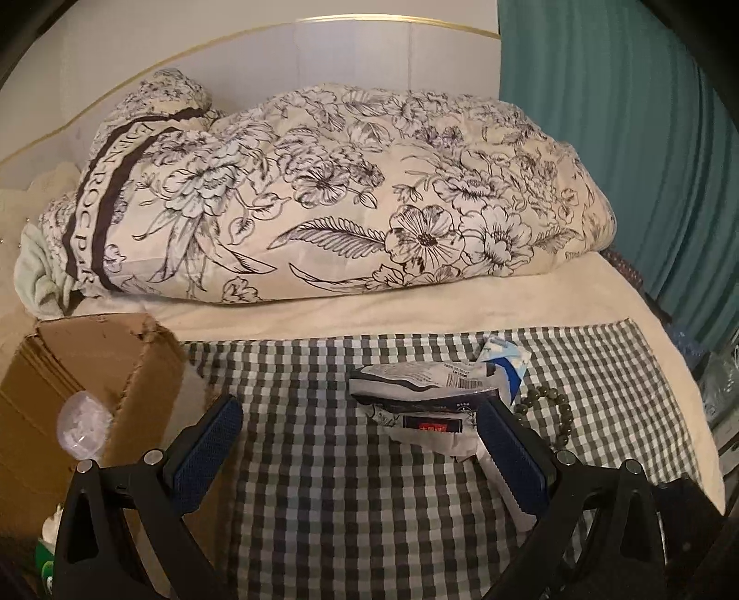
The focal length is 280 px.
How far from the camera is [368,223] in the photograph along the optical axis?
12.70 inches

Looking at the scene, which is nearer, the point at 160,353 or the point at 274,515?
the point at 160,353

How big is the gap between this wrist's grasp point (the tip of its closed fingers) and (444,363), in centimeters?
12.5

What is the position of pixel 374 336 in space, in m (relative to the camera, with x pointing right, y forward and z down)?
(0.018, 0.313, 0.022)

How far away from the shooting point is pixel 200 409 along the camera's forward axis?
16.5cm

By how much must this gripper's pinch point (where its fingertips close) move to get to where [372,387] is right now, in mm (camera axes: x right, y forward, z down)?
(10, 71, 16)

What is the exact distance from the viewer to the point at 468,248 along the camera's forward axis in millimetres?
338

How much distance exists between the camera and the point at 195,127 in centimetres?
44.8

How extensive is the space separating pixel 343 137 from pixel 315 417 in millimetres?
423

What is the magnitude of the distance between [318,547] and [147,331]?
19.4 centimetres

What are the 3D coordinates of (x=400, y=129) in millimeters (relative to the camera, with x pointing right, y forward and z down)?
(78, 445, -349)

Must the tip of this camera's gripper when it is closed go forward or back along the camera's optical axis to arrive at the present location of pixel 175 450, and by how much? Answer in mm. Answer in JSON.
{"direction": "back", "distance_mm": 62}

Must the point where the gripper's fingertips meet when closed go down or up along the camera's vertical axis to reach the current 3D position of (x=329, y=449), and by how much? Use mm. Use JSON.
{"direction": "down", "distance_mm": 81}

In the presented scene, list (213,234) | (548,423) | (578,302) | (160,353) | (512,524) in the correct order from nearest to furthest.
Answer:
(160,353) → (512,524) → (548,423) → (213,234) → (578,302)

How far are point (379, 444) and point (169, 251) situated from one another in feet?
1.05

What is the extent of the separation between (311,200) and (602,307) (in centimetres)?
45.7

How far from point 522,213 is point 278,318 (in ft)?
1.22

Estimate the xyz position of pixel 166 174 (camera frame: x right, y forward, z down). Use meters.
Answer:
(-0.256, 0.283, -0.190)

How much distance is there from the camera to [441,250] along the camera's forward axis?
0.33 meters

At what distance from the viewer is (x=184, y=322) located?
1.149 ft

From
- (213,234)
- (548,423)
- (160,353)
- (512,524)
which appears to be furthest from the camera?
(213,234)

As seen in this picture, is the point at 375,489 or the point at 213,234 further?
the point at 213,234

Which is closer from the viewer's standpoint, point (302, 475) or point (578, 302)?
point (302, 475)

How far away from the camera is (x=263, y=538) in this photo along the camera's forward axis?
0.543ft

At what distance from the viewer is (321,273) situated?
0.33 meters

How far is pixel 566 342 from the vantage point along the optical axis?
0.29 meters

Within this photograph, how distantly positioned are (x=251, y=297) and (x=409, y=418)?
0.23 metres
